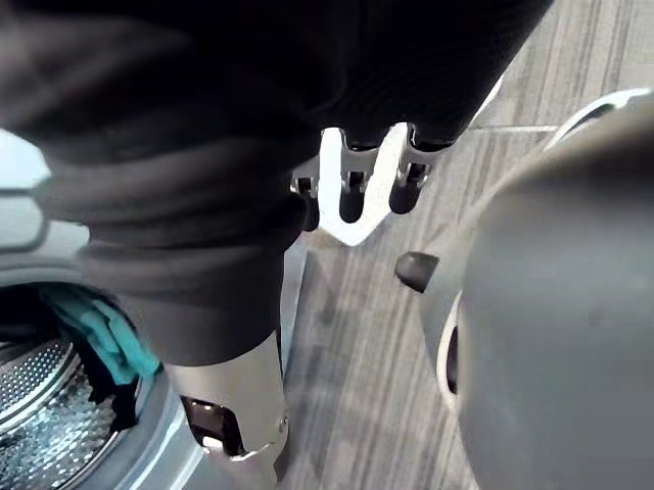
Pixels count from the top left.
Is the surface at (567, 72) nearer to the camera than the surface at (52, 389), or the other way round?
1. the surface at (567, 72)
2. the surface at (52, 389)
2
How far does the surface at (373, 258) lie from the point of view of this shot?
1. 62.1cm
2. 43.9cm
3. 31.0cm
1
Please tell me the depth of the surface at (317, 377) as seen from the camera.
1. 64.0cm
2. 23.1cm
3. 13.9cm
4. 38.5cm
1
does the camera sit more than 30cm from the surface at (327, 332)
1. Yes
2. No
1
